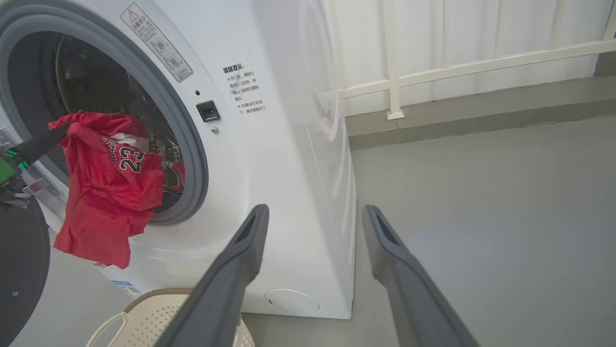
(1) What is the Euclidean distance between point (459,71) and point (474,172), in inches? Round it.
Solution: 15 inches.
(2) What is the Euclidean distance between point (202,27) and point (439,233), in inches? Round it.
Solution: 24 inches.
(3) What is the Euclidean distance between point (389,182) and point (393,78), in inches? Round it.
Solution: 16 inches.
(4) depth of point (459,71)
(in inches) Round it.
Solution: 32 inches.
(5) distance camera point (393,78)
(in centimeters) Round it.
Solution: 86 centimeters.
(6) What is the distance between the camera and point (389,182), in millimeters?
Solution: 749 millimeters.
